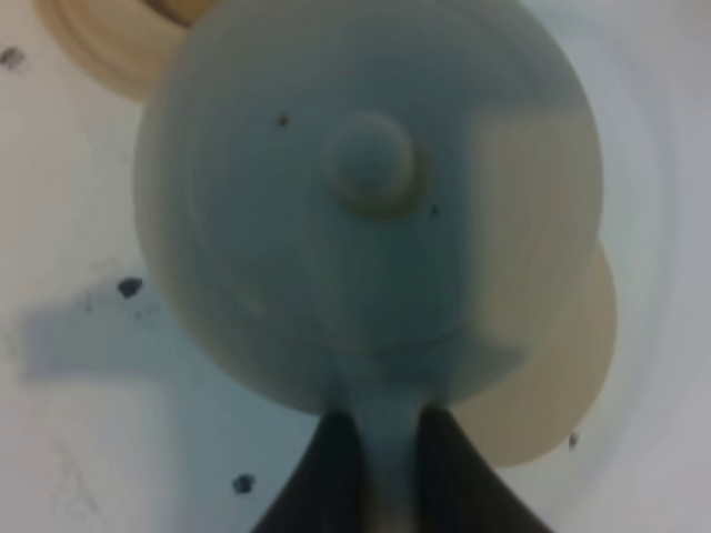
**Could you estimate how far pixel (x=57, y=167) is from the camera? Answer in centimetres. Round it.**
19 centimetres.

**I need the depth offset of pixel (x=548, y=459) relative to pixel (x=362, y=473), please. Answer in centimetres. Round it.**
21 centimetres.

**how far apart pixel (x=57, y=167) and pixel (x=323, y=47)
Answer in centimetres. Round it.**
9 centimetres.

**Find the depth of pixel (x=647, y=409). Answer in centimetres. Round it.**
36 centimetres.

**Can you see whether pixel (x=90, y=505) or pixel (x=323, y=47) is farther from the camera?**
Pixel (x=90, y=505).

